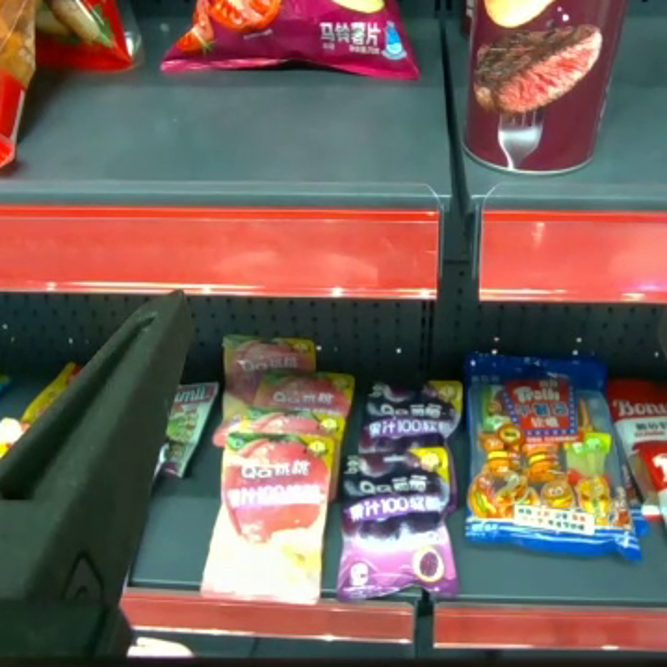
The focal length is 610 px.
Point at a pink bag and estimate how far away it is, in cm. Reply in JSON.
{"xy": [287, 32], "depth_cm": 37.6}
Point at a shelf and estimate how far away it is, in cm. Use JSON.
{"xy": [255, 149], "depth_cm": 30.8}
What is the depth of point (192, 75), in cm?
39.9
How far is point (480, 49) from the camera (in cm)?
26.8
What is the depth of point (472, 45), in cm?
27.6
